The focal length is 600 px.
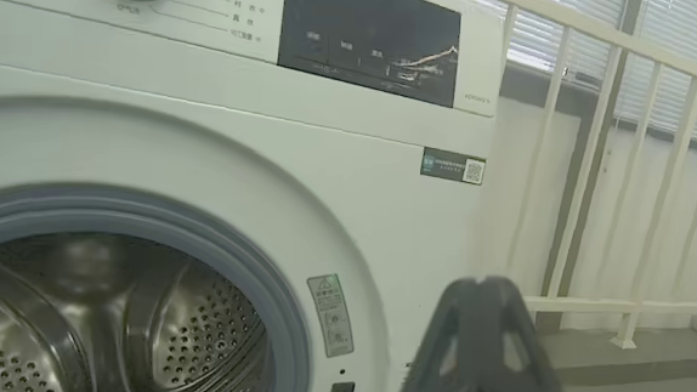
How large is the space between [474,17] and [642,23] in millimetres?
1234

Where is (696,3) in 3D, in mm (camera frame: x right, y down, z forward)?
(965, -550, 1512)

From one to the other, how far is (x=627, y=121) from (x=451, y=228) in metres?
1.130

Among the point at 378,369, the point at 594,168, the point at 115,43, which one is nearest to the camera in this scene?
the point at 115,43

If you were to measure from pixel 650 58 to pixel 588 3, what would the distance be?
0.793 feet

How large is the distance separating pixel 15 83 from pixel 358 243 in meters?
0.249

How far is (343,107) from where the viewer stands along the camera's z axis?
0.473 meters

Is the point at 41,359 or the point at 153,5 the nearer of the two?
the point at 153,5

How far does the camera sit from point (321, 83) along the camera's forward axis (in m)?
0.465

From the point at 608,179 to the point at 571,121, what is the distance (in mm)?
202

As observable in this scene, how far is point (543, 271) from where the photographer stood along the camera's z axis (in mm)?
1549

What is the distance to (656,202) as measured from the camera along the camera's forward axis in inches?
60.45

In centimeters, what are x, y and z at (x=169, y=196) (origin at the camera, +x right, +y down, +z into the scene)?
(-12.2, 0.0, 46.1)

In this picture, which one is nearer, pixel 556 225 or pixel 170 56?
pixel 170 56

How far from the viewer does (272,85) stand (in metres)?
0.454

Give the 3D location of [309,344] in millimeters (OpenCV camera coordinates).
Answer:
(-32, 126, 536)

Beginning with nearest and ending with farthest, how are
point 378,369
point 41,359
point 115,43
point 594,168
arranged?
point 115,43, point 378,369, point 41,359, point 594,168

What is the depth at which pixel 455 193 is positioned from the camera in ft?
1.704

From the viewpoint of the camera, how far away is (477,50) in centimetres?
51.1

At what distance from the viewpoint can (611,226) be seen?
1.533 metres

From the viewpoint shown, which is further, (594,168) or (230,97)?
(594,168)

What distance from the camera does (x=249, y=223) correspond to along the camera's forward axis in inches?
19.08

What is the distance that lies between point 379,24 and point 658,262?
4.747ft
